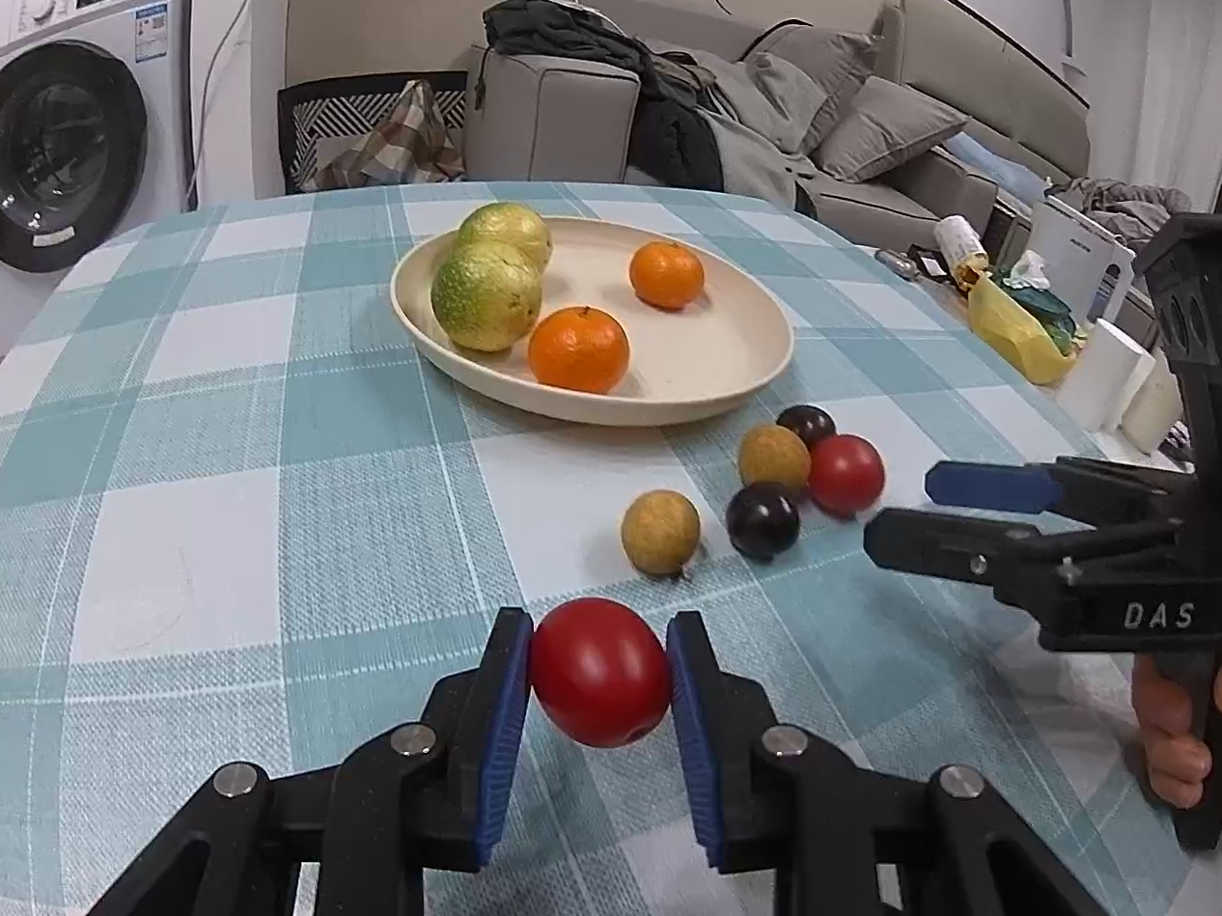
Side to side, the width of the red tomato @ (596, 662) is about 1.0 inches.
The big green-yellow fruit @ (488, 284) and the red tomato @ (596, 662) differ in depth, and the closer of them is the red tomato.
